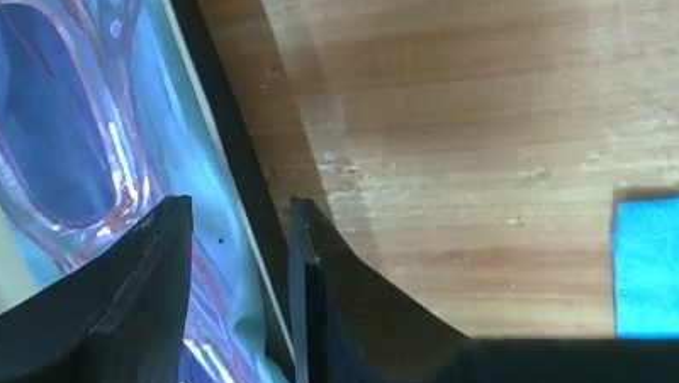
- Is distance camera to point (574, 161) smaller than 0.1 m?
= nope
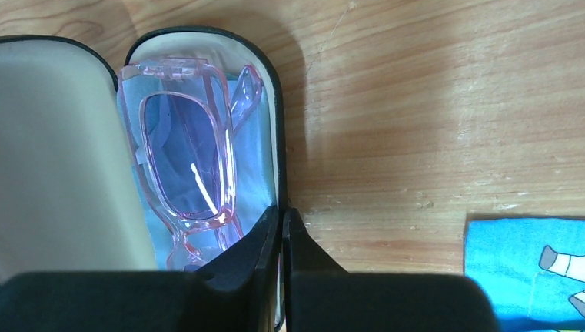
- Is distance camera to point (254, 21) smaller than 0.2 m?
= yep
